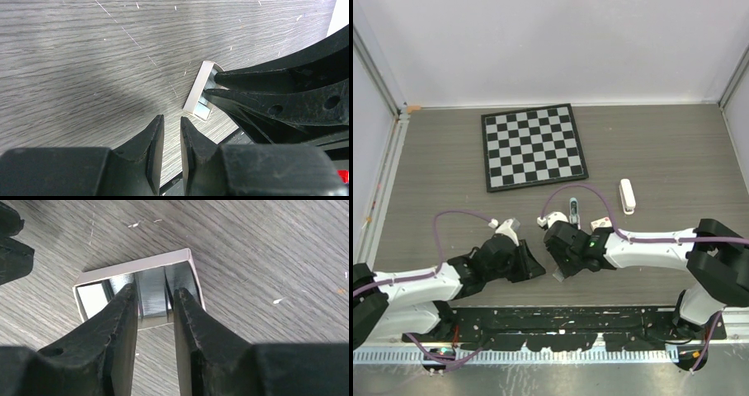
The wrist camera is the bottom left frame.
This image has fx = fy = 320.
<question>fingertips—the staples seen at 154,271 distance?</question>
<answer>The fingertips are 1.2 cm from the staples seen at 154,271.</answer>
